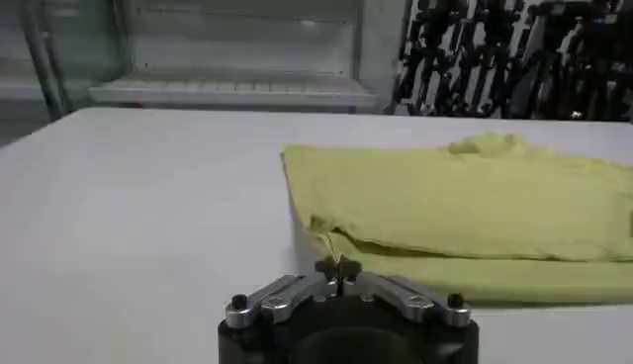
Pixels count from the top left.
Please verify whether the lens is less than 0.9 m from the shirt near <465, 198>. Return a boolean.
True

For pixel <179, 176> and pixel <144, 34>, which is farther from the camera?
Pixel <144, 34>

Pixel <144, 34> to the shirt near <465, 198>, how far?
About 1.34 m

I'm trying to figure out if pixel <430, 108> or pixel <497, 81> is closer to the camera. Which?
Pixel <430, 108>

Between pixel <480, 87> and pixel <179, 176>, what's the distance?
About 1.33 m

Which one is closer up, pixel <206, 304> or pixel <480, 87>?
Pixel <206, 304>

